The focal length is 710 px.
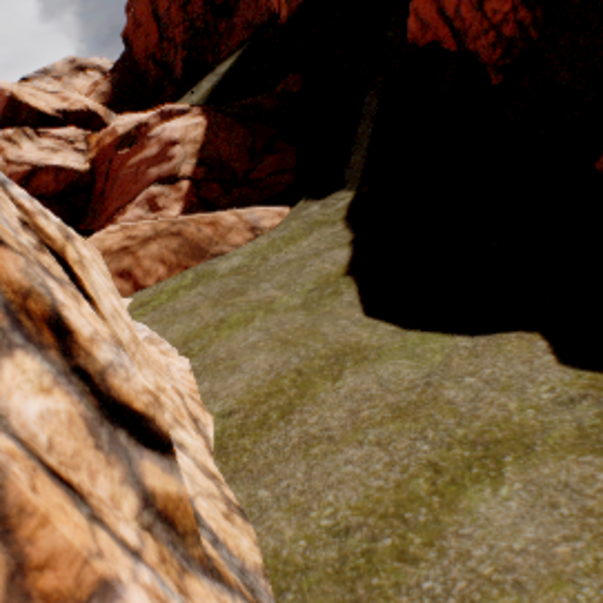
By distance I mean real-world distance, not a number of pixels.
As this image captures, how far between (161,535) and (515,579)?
3010mm

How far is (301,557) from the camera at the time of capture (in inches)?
284

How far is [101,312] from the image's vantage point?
8023 millimetres

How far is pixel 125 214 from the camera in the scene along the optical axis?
2183 centimetres

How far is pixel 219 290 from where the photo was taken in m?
14.9

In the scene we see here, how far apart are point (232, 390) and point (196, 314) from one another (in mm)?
3556

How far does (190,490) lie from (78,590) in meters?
3.00

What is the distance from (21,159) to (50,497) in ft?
77.7

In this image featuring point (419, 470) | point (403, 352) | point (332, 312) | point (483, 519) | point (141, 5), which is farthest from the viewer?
point (141, 5)

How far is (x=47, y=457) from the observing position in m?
4.84

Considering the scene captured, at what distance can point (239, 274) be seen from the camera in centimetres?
1539

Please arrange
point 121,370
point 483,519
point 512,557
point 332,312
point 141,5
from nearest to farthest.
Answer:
point 121,370
point 512,557
point 483,519
point 332,312
point 141,5

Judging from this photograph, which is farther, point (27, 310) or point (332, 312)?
point (332, 312)

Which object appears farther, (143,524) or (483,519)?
(483,519)

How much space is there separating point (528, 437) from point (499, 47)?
9383 millimetres

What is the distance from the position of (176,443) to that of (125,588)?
3567 millimetres

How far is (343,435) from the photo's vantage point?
895 centimetres

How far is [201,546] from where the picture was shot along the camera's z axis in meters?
5.85

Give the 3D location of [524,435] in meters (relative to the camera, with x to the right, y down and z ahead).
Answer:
(2.30, 1.39, 8.15)

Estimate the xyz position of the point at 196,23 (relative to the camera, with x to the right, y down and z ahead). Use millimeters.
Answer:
(-7253, -18867, 46248)

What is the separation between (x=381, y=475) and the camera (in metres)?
8.10

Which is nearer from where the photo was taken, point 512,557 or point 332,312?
point 512,557

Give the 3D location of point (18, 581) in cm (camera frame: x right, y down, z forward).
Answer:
(-159, 154, 389)
